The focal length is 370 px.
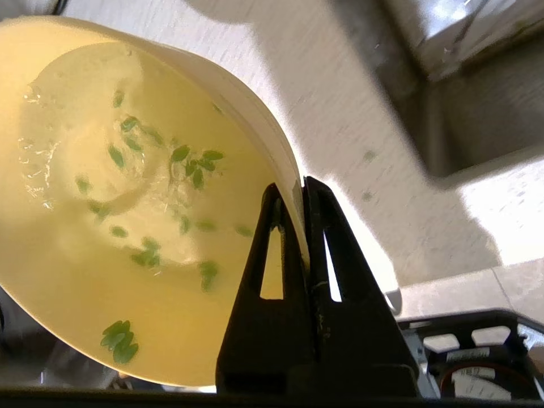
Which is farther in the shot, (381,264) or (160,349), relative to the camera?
(381,264)

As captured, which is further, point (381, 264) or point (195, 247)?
point (381, 264)

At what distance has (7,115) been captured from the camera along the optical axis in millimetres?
145

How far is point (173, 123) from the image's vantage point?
156 millimetres

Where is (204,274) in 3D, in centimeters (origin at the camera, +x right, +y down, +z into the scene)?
(-3.4, 3.5, 18.3)

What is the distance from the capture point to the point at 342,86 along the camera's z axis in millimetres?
281

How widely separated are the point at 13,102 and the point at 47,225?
6.0 centimetres

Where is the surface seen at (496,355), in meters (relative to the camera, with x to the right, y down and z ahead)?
(0.229, 0.155, 0.374)

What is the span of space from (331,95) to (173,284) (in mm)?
188

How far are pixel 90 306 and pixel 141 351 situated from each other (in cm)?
3.4

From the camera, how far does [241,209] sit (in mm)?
165

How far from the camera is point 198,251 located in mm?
183

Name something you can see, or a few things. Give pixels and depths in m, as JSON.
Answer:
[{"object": "bowl", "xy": [41, 254], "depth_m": 0.171}]

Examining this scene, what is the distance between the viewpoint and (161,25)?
11.39 inches

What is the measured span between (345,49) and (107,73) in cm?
18.1

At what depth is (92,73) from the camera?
5.62 inches

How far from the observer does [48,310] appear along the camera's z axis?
0.165 m
